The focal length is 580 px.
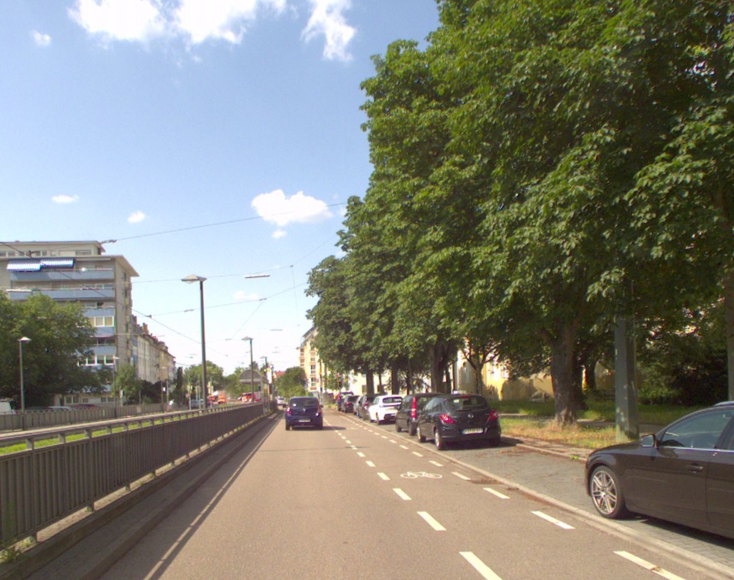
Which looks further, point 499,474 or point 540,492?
point 499,474

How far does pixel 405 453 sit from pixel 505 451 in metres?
2.47

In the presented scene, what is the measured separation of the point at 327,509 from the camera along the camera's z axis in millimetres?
7469

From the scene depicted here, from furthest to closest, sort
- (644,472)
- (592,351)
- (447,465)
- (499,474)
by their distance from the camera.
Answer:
(592,351)
(447,465)
(499,474)
(644,472)

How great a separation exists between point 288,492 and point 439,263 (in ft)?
33.8

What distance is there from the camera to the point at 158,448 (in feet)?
29.6

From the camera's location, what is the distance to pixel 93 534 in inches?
211

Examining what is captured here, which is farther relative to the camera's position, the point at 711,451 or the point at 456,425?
the point at 456,425

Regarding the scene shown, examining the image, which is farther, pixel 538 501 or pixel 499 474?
pixel 499 474

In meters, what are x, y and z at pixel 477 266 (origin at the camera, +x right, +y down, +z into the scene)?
(2.96, -0.57, 17.28)

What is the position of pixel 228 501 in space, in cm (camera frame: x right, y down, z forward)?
(-204, 301, 794)

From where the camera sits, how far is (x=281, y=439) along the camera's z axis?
1959cm

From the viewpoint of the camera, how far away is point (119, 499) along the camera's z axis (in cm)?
659

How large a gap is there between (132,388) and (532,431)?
2395 inches

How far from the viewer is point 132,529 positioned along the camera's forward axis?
564cm

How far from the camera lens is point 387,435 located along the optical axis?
21.7 m

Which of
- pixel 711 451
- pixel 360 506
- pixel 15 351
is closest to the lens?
pixel 711 451

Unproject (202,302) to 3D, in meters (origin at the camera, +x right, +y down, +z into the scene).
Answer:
(-4.56, 0.32, 15.62)

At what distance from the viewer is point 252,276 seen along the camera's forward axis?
30449 millimetres

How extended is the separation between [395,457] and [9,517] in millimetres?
10829

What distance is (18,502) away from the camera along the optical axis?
13.6 ft

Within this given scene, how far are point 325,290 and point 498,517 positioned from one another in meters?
38.7

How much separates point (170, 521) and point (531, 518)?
444cm
